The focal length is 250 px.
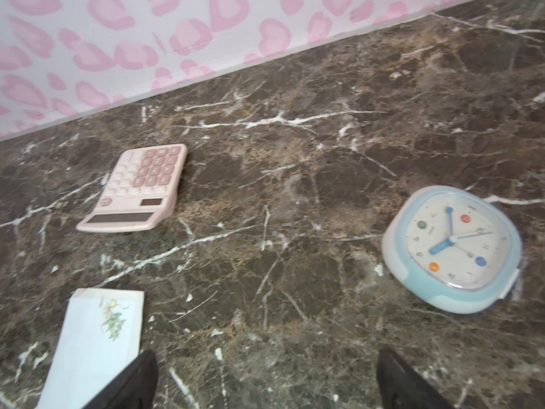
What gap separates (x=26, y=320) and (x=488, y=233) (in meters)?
0.56

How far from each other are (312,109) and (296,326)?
0.883 feet

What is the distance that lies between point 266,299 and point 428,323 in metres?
0.16

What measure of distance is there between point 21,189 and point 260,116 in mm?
461

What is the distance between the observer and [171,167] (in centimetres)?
35.1

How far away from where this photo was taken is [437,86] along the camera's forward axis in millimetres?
327

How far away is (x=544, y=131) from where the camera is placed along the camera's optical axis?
0.906ft

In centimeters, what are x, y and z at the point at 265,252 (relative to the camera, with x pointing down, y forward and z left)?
(5.3, 29.4, 0.8)

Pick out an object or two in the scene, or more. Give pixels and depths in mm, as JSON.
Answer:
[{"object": "clock", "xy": [453, 248], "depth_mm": 221}]

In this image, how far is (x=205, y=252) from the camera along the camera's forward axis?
0.31m

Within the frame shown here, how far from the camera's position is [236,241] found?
1.010 feet

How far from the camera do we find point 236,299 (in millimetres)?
281

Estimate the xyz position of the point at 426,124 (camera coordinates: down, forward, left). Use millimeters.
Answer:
(-93, 310, -190)

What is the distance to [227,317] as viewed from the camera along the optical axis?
0.28 metres

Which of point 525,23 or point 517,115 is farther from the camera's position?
point 525,23

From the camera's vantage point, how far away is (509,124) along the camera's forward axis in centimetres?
28.7

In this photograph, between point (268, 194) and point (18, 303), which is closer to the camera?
point (268, 194)

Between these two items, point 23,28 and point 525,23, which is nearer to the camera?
point 525,23
